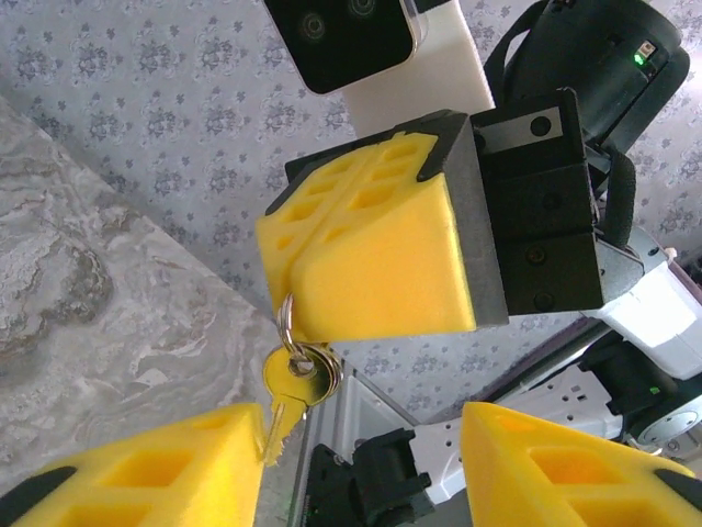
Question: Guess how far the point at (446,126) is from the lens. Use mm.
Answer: 114

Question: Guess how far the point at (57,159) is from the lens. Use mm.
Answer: 552

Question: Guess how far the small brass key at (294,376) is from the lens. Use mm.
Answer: 90

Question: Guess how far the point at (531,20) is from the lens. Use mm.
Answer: 211

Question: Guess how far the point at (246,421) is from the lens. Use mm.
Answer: 80

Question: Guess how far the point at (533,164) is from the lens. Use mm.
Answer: 135

